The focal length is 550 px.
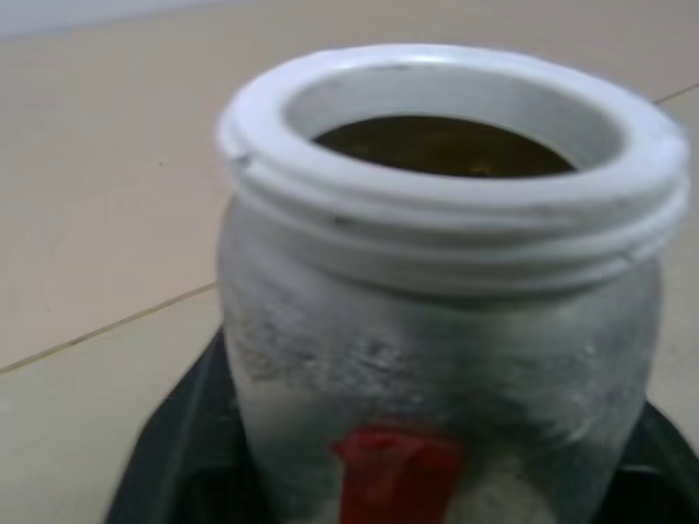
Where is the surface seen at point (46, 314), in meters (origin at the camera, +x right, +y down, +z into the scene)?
(-0.109, 0.019, 0.193)

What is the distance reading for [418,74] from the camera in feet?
0.210

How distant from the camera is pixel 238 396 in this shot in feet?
0.202

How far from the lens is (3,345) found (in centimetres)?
18.2

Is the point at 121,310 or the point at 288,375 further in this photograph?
the point at 121,310

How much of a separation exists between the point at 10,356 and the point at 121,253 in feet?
0.196

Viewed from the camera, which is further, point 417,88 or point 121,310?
point 121,310

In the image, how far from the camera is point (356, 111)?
0.217ft

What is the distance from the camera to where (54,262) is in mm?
217

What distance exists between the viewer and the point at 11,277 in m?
0.210

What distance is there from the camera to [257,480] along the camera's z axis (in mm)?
62

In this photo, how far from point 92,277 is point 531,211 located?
0.194m

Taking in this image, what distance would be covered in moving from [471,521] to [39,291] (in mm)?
195

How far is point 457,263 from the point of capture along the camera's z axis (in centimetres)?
5.9

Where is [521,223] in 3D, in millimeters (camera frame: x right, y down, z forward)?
(18, -4, 57)

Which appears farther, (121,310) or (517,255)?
(121,310)

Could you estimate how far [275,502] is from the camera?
0.062 m

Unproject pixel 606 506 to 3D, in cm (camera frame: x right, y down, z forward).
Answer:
(3.1, 3.0, 6.6)

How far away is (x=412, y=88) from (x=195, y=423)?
0.046 metres

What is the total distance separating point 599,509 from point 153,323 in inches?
6.31
